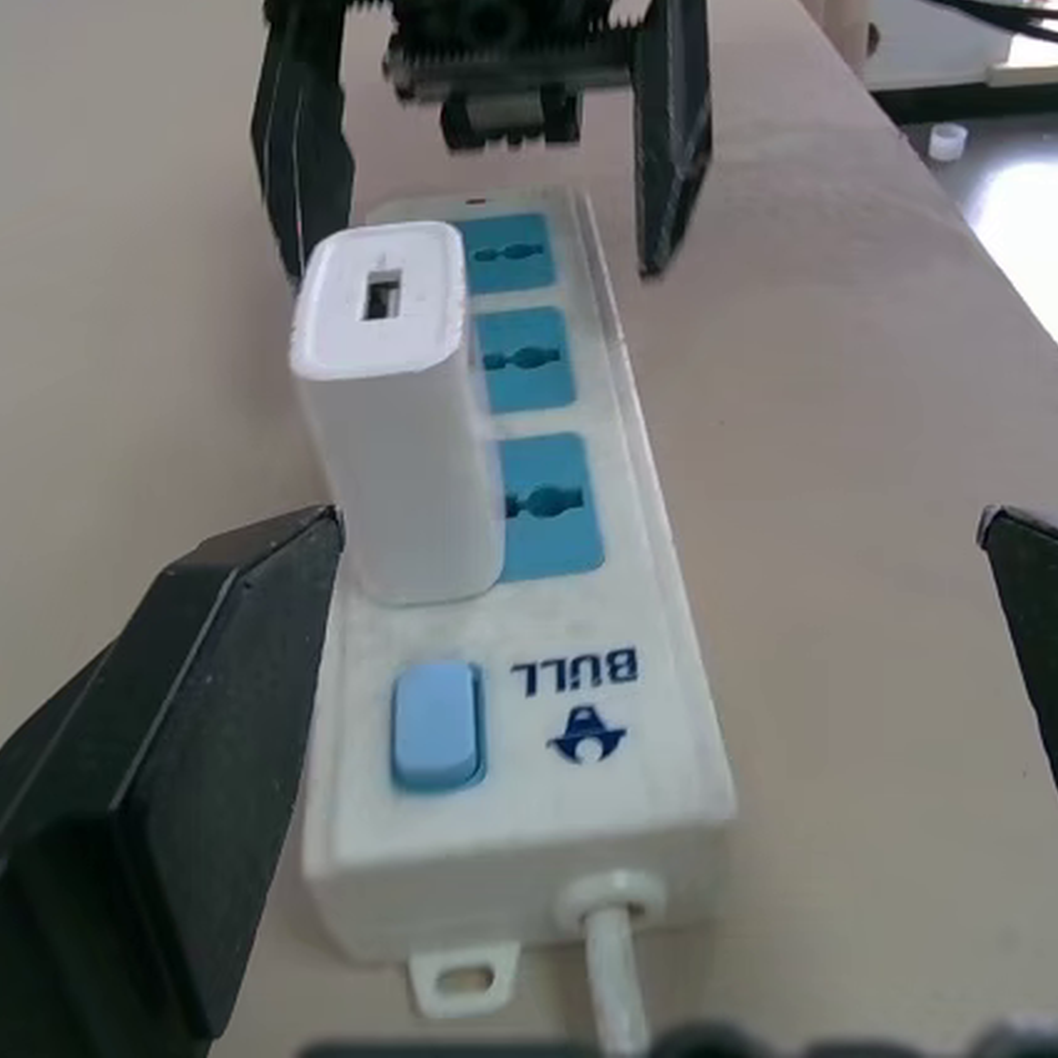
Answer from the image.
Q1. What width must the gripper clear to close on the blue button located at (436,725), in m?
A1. Best guess: 0.013 m.

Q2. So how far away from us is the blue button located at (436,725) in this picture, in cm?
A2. 13.6 cm or so.

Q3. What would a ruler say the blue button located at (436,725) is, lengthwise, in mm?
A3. Estimated 19 mm.

